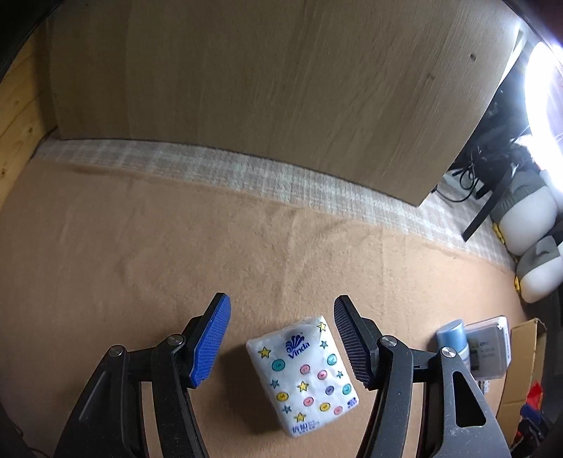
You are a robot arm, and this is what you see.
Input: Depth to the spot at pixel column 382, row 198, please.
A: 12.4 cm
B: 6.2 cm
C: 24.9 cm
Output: C: 24.9 cm
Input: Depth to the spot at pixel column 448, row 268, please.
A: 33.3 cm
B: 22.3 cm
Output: B: 22.3 cm
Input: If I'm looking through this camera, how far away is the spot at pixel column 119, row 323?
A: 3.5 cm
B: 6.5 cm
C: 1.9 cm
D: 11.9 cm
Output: D: 11.9 cm
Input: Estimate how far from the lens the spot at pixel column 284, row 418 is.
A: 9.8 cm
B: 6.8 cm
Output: A: 9.8 cm
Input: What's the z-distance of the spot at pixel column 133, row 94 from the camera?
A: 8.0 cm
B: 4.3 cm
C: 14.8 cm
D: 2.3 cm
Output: C: 14.8 cm
